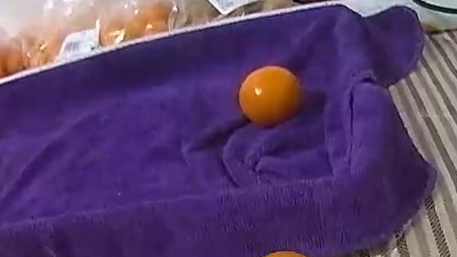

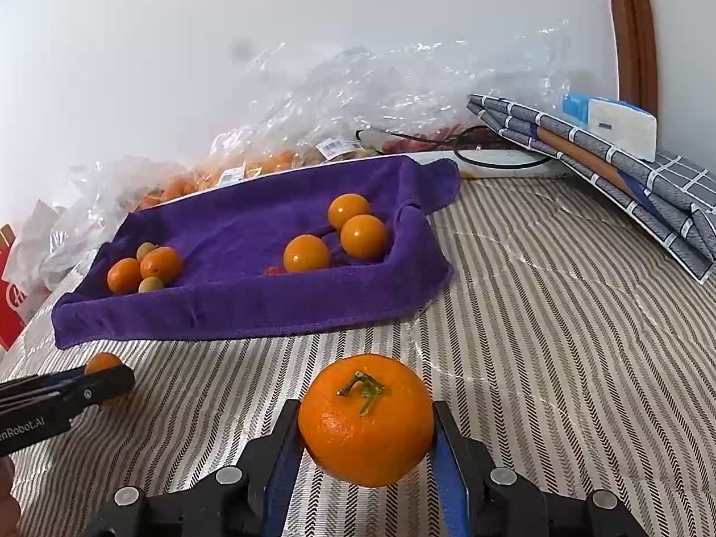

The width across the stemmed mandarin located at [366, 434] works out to four centimetres.
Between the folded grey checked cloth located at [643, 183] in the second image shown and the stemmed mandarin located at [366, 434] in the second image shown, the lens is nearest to the stemmed mandarin.
